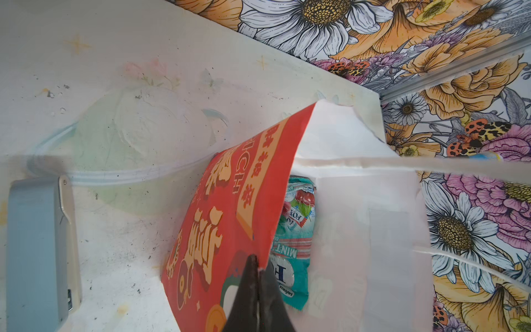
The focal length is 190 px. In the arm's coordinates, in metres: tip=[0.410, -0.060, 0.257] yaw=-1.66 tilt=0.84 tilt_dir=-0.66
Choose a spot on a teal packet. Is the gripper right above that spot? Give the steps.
Teal packet: pixel (296, 230)
Where the gripper would land: (178, 224)
Gap right in the image ~ 0.120 m
Gap up in the image ~ -0.001 m
Image right, in the arm's axes = (cos(yaw), sin(yaw)) = (cos(-1.66), sin(-1.66)) = (-0.089, -0.996)
Image up, in the arm's axes = (-sin(yaw), cos(yaw)) = (0.996, -0.089)
Move = gap right * image right + gap up * image up = 0.120 * (-0.089, -0.996) + (-0.001) * (0.996, -0.089) = (-0.012, -0.119) m
Goal = tip + move = (0.410, -0.060) + (-0.012, -0.119) = (0.398, -0.179) m
Length of the move = sqrt((-0.012)**2 + (-0.119)**2) = 0.120 m
Lined up (within 0.02 m)? 0.120 >= 0.02, so no
